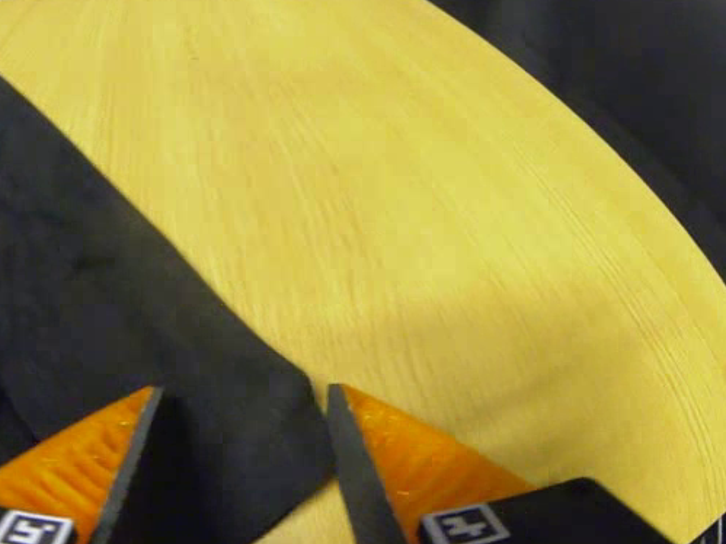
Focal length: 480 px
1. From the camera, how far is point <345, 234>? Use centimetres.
Measured from the camera, point <345, 234> is 20.9 cm away.
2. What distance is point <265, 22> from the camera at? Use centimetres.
Measured from the camera, point <265, 22> is 35.0 cm away.
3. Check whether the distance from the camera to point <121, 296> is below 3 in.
no
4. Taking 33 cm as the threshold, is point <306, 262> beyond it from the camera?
no
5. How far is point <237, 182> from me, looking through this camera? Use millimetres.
In this image, the depth of point <237, 182> is roughly 221 mm.
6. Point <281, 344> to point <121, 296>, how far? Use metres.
The 3D distance between point <281, 344> and point <121, 296> comes to 0.066 m.
